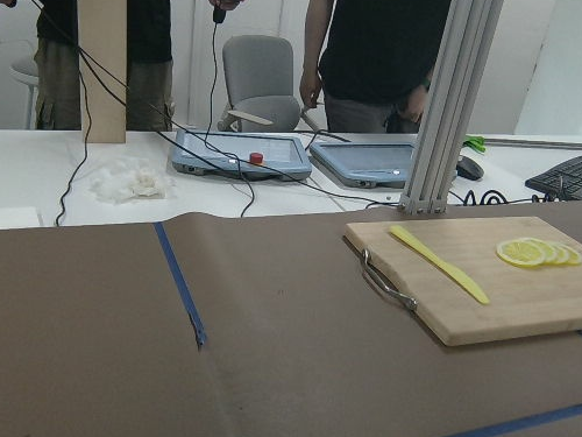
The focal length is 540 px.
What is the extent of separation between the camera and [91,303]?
0.52 m

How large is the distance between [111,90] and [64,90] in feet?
1.26

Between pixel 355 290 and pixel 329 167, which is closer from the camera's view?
pixel 355 290

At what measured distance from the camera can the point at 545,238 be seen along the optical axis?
0.77m

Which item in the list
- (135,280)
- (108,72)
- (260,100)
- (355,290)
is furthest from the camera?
(260,100)

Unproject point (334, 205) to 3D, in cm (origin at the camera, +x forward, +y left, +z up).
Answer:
(107.2, -8.6, 2.5)

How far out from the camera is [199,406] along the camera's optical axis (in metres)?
0.42

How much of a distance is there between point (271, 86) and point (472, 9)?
1666mm

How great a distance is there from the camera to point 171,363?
1.506 ft

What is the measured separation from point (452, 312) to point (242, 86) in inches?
70.30

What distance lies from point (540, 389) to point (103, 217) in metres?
0.69

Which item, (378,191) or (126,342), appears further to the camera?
(378,191)

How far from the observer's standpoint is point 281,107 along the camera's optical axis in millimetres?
2302

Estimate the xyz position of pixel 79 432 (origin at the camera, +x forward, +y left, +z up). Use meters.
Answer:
(0.382, 0.151, -0.153)

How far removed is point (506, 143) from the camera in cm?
166.8

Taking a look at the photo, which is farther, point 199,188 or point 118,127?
point 118,127

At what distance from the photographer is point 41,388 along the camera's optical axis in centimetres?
41.3

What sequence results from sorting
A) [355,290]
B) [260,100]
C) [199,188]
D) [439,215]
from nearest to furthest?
[355,290] → [439,215] → [199,188] → [260,100]

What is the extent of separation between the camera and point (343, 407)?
443 millimetres

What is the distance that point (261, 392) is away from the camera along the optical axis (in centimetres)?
44.5

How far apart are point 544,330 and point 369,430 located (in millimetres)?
256

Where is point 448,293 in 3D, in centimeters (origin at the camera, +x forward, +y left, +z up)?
(59.4, -17.1, -8.1)

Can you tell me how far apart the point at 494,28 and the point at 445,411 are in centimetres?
50.9
